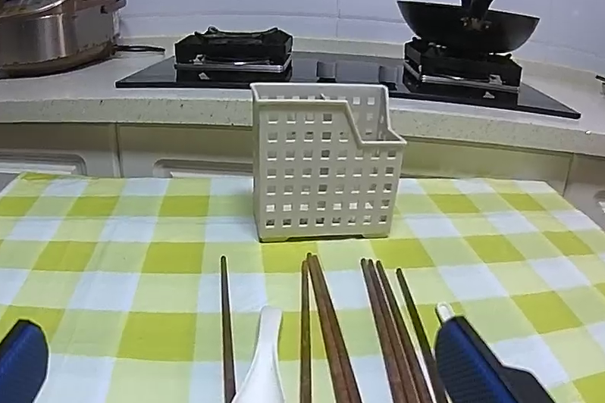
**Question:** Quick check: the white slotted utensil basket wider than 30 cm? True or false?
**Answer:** False

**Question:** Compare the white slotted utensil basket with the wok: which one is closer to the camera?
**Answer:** white slotted utensil basket

